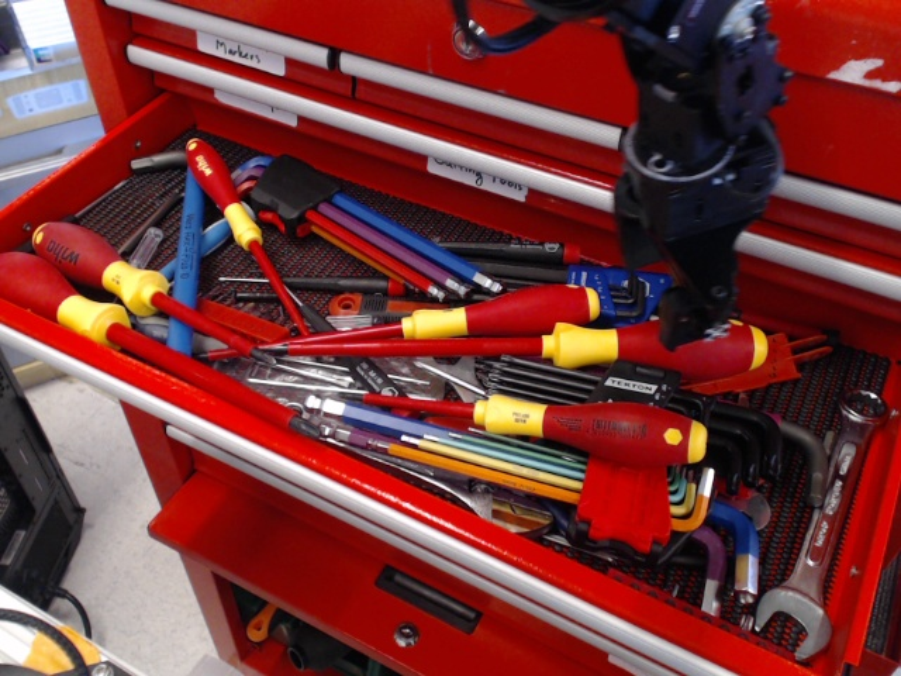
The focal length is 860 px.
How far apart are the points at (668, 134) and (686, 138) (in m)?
0.009
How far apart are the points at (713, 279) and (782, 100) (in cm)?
7.3
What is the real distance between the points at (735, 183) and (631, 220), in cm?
7.4
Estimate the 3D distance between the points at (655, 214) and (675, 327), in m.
0.05
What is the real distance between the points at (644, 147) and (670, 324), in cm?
8.3
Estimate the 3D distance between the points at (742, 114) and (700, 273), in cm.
7.3
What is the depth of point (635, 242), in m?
0.42
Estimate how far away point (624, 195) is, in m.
0.39
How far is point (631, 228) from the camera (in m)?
0.41
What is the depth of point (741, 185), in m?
0.34
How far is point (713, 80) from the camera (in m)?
0.29
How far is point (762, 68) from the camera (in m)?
0.28
